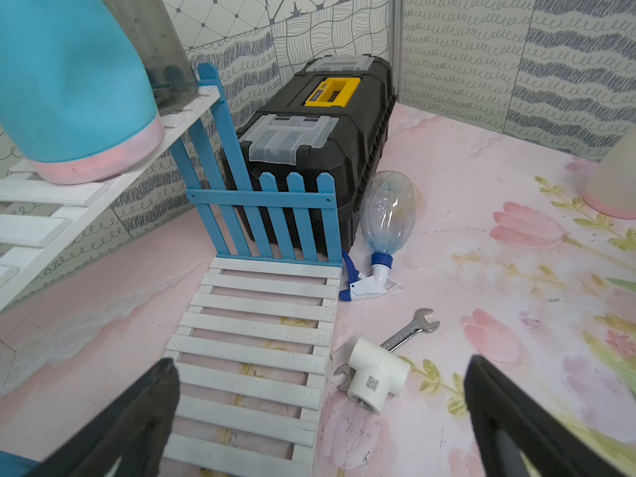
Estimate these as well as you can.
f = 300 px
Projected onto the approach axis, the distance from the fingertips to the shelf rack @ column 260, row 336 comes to 0.207 m.
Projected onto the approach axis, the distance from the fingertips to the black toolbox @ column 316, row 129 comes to 0.354 m.
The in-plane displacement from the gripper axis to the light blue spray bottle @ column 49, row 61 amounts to 0.148 m to the left and 0.080 m up.
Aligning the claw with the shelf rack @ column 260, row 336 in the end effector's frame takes 0.077 m to the left and 0.225 m down.
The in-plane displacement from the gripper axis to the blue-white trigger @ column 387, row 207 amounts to 0.099 m to the right and 0.116 m down.
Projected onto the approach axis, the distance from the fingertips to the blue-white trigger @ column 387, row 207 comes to 0.332 m.
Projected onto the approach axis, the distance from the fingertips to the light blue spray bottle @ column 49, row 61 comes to 0.116 m.
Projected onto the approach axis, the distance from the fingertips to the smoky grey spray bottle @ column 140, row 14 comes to 0.202 m.
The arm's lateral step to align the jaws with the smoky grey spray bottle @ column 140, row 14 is 0.138 m to the left.
